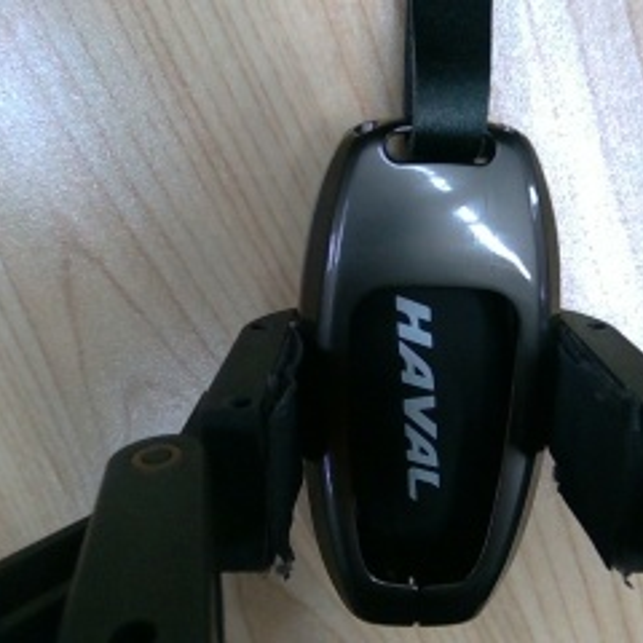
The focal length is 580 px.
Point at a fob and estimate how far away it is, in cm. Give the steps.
Position in the image: (430, 279)
Endpoints: (304, 373), (542, 373)
Size in pixels = 542 − 304 = 238 px
Physical size ≈ 3.2 cm
Depth = focal length × physical size / size in pixels = 580 × 3.2 / 238 = 7.8 cm
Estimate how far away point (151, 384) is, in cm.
11.2
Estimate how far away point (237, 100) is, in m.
0.10
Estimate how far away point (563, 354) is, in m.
0.08
